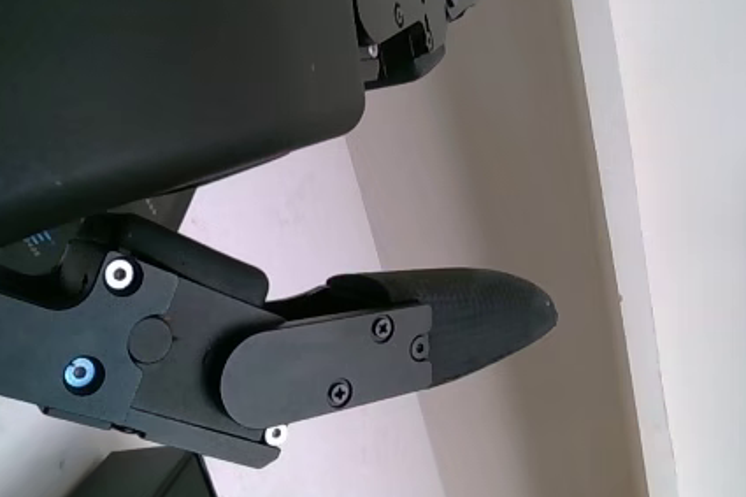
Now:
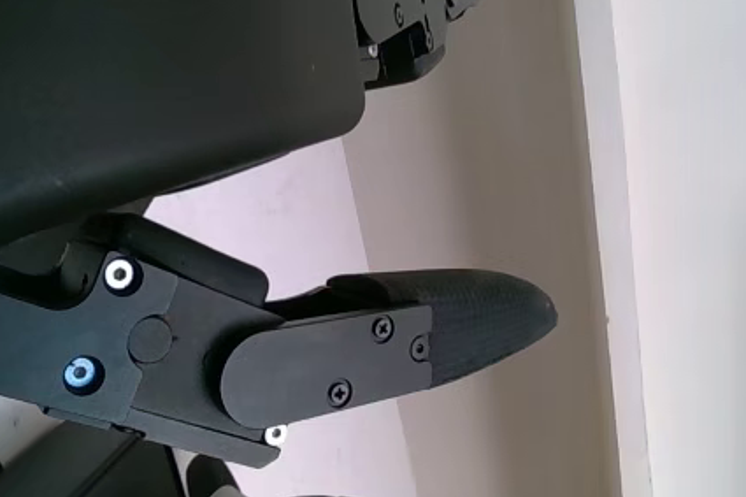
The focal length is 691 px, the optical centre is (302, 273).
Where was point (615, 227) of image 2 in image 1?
[623, 208]
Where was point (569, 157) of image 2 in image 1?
[573, 142]
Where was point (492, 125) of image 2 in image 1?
[495, 116]
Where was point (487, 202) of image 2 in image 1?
[494, 192]
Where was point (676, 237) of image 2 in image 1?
[684, 212]
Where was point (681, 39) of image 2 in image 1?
[679, 16]
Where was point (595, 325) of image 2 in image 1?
[609, 305]
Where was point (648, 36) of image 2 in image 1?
[645, 15]
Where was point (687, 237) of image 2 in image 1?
[695, 212]
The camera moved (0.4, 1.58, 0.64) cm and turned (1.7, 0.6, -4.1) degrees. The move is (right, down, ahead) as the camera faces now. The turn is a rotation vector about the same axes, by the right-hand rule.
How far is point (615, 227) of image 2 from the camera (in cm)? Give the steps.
Match in image 1: (623, 208)
Lens distortion: small
Corrected for the turn = (623, 208) rotated by (-1.7, -0.6, 4.1) degrees = (617, 252)
Shift in y = 252 - 227 = 25 px
Pixels from centre = 252 - 273 = -21 px
Depth = (focal length * move down - pixels from centre * move ahead) / shift = (691 * 1.58 - (-21) * 0.64) / 25 = (1091.78 - (-13.44)) / 25 = 1105.22 / 25 = 44.2 cm
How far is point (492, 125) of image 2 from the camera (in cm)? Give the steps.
Match in image 1: (495, 116)
Lens distortion: small
Corrected for the turn = (495, 116) rotated by (-1.7, -0.6, 4.1) degrees = (496, 152)
Shift in y = 152 - 125 = 27 px
Pixels from centre = 152 - 273 = -121 px
Depth = (focal length * move down - pixels from centre * move ahead) / shift = (691 * 1.58 - (-121) * 0.64) / 27 = (1091.78 - (-77.44)) / 27 = 1169.22 / 27 = 43.3 cm
